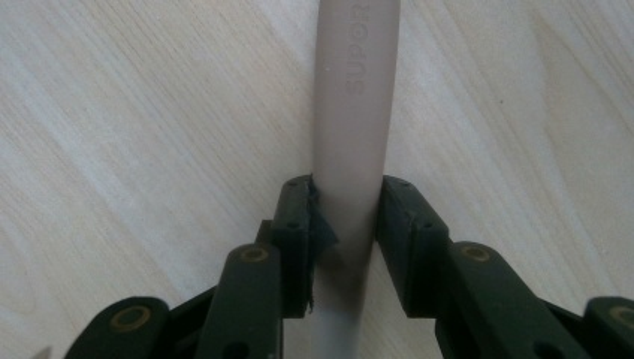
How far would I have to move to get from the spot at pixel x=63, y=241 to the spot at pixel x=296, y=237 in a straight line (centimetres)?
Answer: The actual distance between the spot at pixel x=63, y=241 and the spot at pixel x=296, y=237 is close to 10 cm.
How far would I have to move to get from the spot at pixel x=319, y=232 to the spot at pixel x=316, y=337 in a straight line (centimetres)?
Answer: The actual distance between the spot at pixel x=319, y=232 and the spot at pixel x=316, y=337 is close to 3 cm.
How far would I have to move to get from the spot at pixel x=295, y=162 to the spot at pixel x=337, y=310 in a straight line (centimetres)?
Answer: The actual distance between the spot at pixel x=295, y=162 and the spot at pixel x=337, y=310 is close to 5 cm.
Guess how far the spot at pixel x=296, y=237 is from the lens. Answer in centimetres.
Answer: The spot at pixel x=296, y=237 lies at roughly 7 cm from the camera.
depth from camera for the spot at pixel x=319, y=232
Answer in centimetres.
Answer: The z-distance from the camera to the spot at pixel x=319, y=232 is 9 cm.
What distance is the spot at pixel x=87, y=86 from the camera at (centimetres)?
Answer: From the lens, the spot at pixel x=87, y=86 is about 11 cm away.
